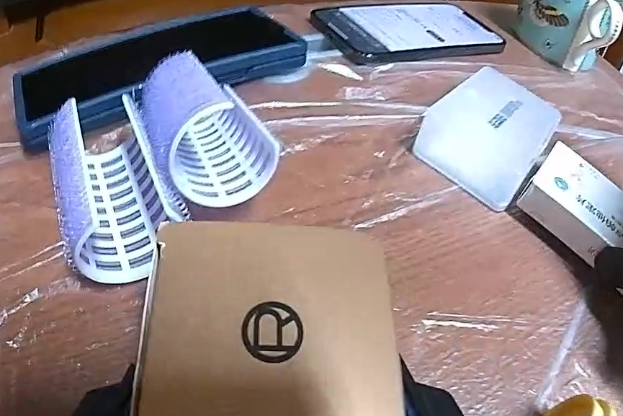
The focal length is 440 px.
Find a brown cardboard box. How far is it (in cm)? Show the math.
Location: (267, 359)
Edge pixels: (142, 340), (397, 354)
Apparent size = √((397 - 142)² + (354 - 340)²) = 255 px
Real size ≈ 5.4 cm
Distance from the camera = focal length · real size / apparent size = 440 · 5.4 / 255 = 9.3 cm
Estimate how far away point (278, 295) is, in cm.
9.5
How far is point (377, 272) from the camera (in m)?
0.10
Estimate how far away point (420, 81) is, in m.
0.24
